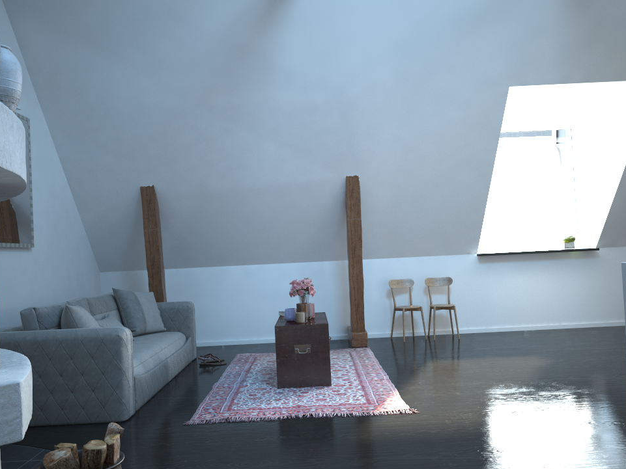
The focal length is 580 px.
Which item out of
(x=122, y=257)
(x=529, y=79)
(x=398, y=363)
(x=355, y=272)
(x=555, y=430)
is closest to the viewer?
(x=555, y=430)

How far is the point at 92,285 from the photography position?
264 inches

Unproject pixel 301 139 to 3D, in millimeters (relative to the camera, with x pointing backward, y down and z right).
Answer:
(-5942, -977, -114)

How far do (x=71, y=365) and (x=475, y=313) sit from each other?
15.7 feet

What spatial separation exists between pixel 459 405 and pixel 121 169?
4.17 m

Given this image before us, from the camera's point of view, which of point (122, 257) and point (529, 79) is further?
point (122, 257)

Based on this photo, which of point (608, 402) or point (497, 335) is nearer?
point (608, 402)

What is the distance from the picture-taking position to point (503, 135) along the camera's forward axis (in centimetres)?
1284

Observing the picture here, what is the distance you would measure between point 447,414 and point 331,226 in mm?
3347

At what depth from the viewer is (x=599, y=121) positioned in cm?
679

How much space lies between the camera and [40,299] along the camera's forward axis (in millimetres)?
5389

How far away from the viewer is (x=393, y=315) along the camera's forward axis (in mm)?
6810

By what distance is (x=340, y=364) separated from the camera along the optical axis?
5379 mm

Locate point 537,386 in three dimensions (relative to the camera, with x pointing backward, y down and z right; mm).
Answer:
(-4195, 1107, 1627)

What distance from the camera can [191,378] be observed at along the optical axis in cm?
508

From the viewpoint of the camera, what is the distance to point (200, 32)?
5223mm

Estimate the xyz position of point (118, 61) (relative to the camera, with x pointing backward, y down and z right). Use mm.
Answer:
(-5361, -1607, -1801)

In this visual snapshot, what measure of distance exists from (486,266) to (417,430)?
4057 mm

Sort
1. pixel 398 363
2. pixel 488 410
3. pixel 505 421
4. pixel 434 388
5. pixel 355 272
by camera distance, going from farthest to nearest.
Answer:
pixel 355 272, pixel 398 363, pixel 434 388, pixel 488 410, pixel 505 421

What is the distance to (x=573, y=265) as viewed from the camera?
7.01 metres

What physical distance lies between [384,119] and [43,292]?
3.71 m

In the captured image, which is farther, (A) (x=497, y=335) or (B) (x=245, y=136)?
(A) (x=497, y=335)

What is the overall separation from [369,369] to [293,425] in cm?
170
